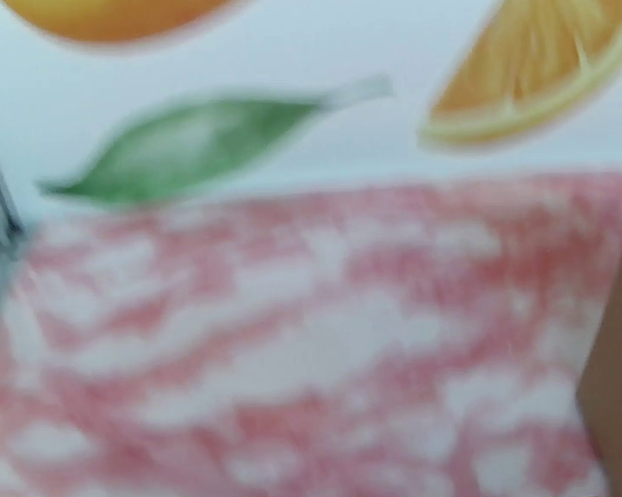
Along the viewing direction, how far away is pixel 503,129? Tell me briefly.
Approximately 18.6 in.

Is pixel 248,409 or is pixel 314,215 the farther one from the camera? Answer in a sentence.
Pixel 314,215, it's more distant.

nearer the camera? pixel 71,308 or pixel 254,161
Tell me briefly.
Looks like pixel 71,308.

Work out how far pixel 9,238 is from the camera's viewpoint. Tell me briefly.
Looks like 19.2 in.

